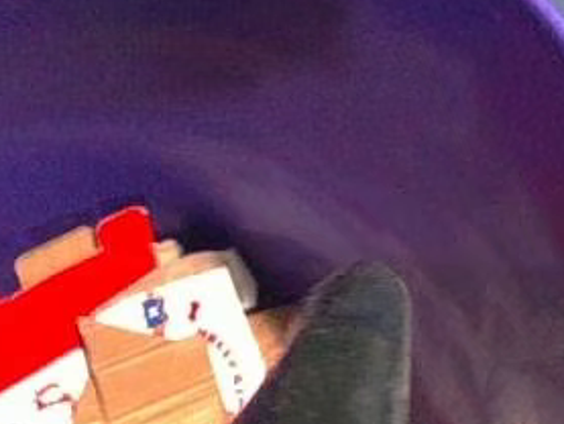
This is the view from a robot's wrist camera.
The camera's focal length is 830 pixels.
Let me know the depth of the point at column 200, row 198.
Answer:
364 millimeters
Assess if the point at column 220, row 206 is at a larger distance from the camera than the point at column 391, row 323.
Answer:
yes
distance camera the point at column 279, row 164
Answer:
333 millimeters
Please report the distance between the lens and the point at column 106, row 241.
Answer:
366 millimeters
